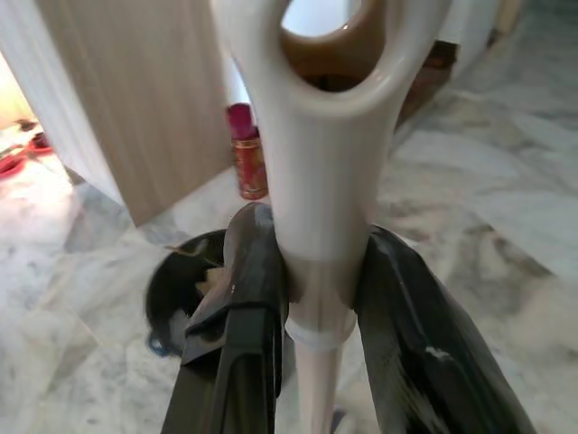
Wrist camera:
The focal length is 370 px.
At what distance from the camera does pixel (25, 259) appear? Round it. 43 in
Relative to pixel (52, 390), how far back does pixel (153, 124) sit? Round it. 10 in
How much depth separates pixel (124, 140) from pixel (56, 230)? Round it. 7 in
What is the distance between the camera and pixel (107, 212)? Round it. 49 in
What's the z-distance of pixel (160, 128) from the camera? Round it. 43 in
